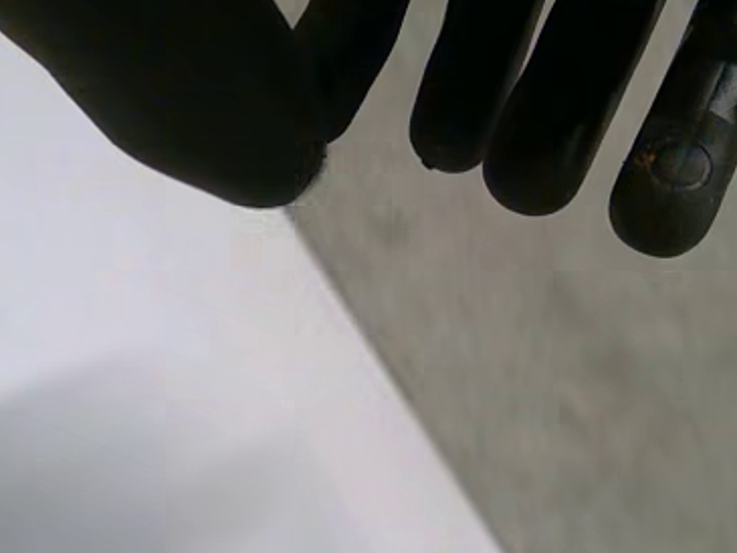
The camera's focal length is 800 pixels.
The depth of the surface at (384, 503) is 54 cm.
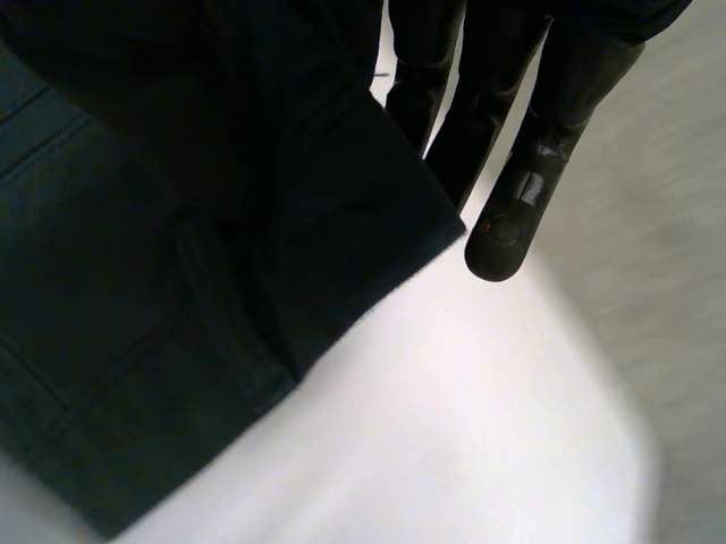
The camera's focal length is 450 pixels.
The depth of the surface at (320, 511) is 26 cm.
